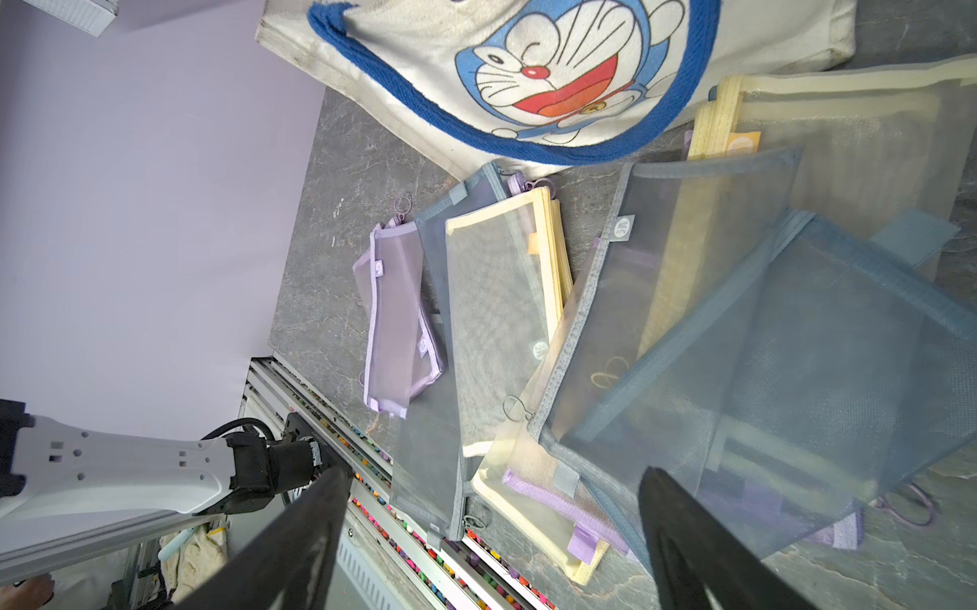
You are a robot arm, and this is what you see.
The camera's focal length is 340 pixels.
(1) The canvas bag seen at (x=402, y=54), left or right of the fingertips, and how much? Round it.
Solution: 0.05 m to the left
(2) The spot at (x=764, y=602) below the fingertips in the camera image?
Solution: yes
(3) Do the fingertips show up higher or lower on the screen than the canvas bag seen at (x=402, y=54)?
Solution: lower
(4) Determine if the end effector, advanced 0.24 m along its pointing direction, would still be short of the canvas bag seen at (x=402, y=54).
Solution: no
